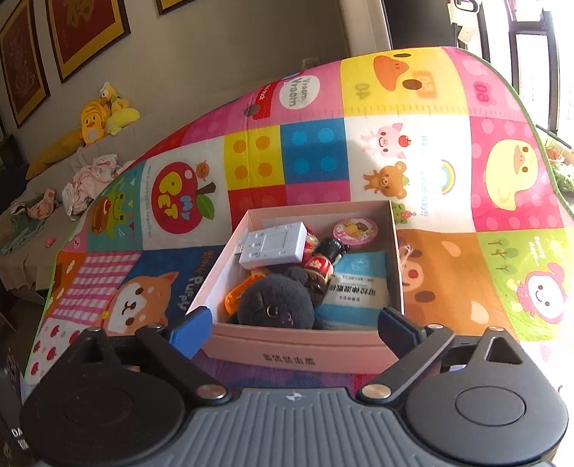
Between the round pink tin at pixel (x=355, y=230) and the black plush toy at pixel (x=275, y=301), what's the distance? 156 millimeters
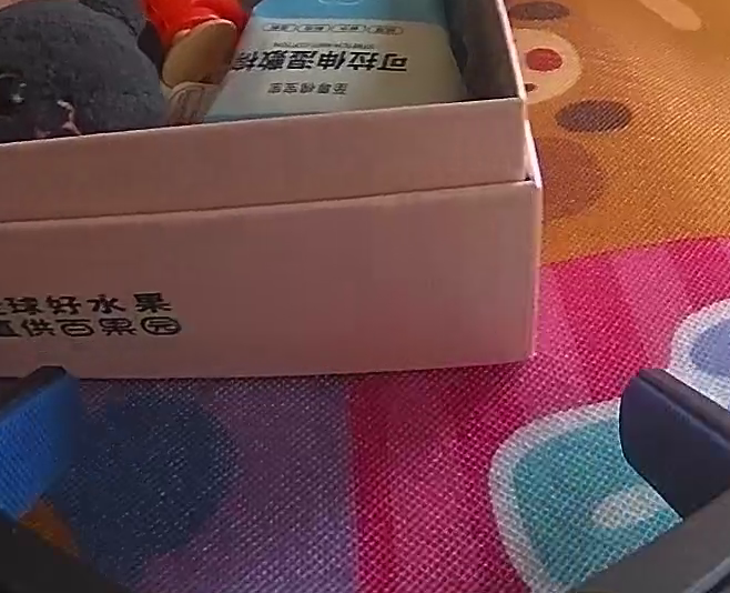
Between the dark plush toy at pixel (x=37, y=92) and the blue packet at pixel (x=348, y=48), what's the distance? 83 millimeters
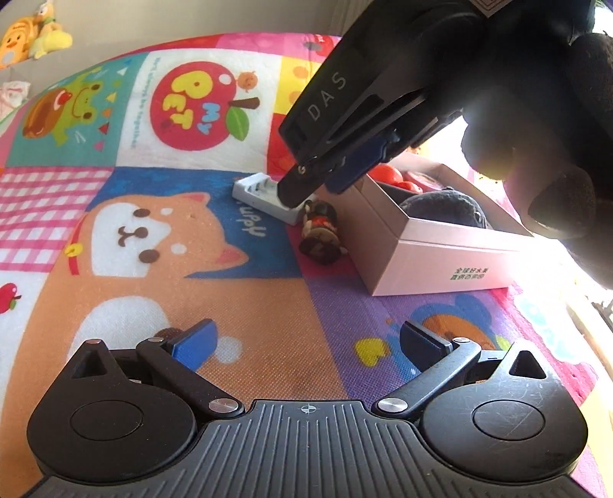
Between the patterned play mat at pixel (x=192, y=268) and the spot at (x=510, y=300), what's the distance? 315 millimeters
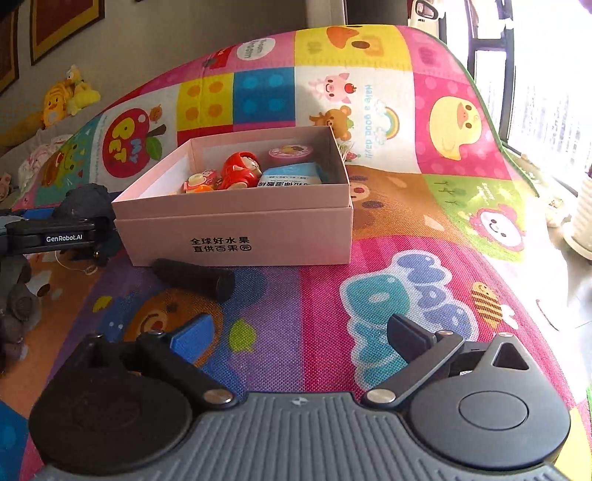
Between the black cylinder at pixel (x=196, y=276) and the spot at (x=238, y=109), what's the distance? 318 millimeters
